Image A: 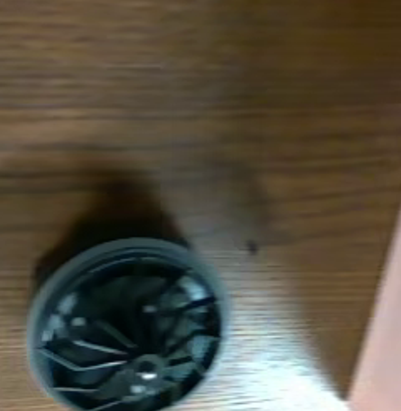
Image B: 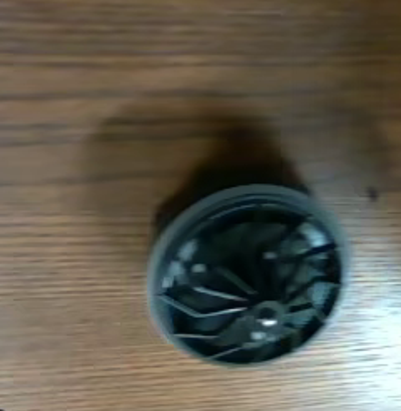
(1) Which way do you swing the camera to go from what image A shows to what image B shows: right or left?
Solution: Left
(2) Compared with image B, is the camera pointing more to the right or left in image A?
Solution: Right
